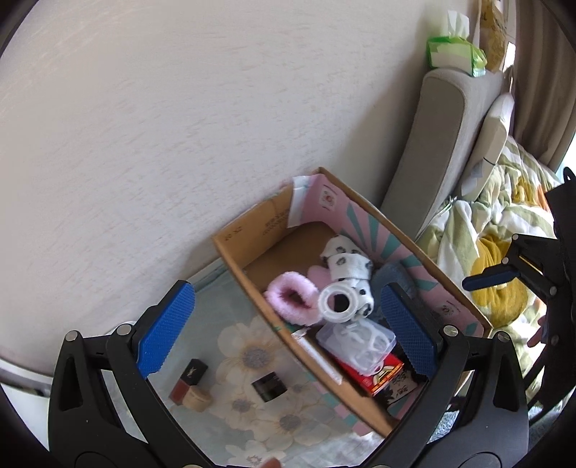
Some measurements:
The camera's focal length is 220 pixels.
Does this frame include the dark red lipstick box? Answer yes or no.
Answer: yes
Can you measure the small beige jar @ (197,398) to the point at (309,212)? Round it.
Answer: 0.31 m
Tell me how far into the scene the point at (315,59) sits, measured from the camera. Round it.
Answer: 0.19 m
